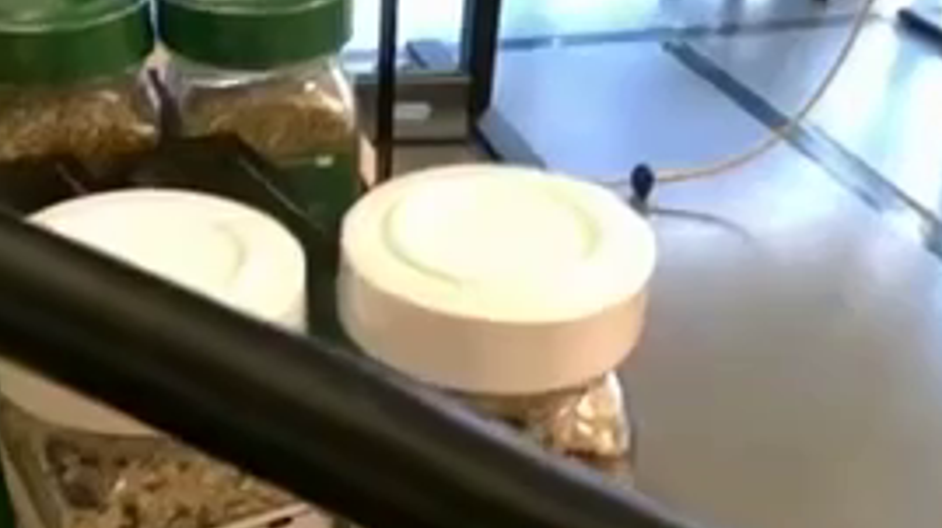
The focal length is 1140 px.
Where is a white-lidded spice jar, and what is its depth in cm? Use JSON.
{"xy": [131, 505], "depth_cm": 15.0}
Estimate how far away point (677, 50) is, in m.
2.738
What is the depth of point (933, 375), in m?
1.725
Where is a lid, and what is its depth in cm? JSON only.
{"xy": [499, 264], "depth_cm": 15.6}
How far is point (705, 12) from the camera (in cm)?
292.5
